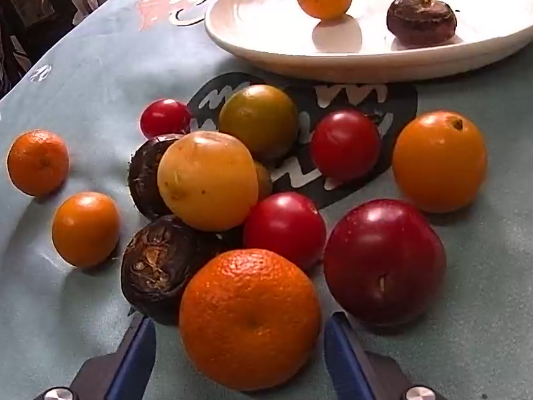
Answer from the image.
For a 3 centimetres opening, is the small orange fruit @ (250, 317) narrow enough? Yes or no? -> No.
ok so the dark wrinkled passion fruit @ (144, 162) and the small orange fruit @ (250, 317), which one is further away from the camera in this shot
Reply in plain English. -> The dark wrinkled passion fruit is the more distant one.
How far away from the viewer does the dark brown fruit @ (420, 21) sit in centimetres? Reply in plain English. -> 18.0 centimetres.
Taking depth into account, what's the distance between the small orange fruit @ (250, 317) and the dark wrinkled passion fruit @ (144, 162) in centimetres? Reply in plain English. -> Somewhere around 9.2 centimetres.
